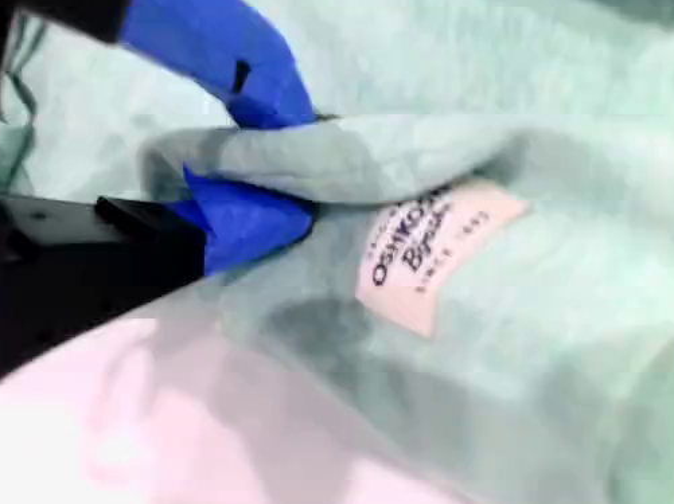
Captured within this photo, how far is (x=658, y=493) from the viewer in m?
0.09

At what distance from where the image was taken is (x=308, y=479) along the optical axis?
122mm

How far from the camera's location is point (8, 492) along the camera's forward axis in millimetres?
177

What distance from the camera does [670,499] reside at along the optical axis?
84mm

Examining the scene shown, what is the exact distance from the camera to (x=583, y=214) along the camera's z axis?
3.65 inches

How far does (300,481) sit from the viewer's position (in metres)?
0.12

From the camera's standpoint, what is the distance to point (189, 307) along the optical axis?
0.15m

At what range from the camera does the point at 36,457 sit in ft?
0.57
